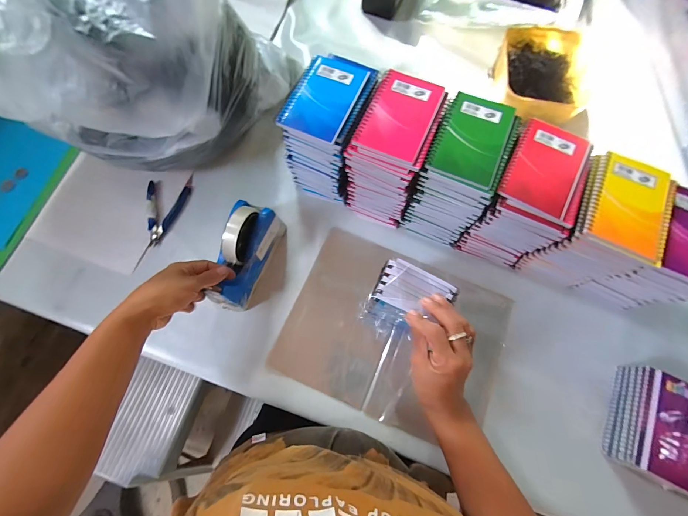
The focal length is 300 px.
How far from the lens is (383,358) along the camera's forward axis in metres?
0.459

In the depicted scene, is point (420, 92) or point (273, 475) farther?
point (420, 92)

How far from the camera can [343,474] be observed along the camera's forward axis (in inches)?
10.30

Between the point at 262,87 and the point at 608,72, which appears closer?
the point at 262,87

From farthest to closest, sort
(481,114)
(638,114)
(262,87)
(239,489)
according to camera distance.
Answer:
(638,114) → (262,87) → (481,114) → (239,489)

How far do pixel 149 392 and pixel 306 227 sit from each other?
68.8cm

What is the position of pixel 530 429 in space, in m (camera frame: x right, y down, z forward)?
(0.273, 0.251, 0.433)

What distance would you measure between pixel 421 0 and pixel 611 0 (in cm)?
44.3

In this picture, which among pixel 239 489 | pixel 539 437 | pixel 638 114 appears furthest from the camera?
pixel 638 114

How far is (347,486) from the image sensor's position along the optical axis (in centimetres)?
24.3

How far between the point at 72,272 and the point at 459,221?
62.2 cm

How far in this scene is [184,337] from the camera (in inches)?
18.18

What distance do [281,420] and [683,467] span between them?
0.624 m

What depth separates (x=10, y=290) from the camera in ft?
1.552

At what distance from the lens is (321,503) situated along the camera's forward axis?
0.219m

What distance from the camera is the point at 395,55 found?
64.4 centimetres

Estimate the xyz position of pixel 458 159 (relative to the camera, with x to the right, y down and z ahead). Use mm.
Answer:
(141, -121, 363)

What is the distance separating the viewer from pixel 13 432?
0.247m

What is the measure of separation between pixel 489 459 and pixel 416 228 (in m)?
0.333

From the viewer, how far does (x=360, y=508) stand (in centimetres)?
22.4

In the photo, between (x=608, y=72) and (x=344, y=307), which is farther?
(x=608, y=72)

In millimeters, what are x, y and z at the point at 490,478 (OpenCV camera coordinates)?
(147, 221, 296)

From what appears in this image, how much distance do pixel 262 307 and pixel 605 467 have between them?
53.8 cm
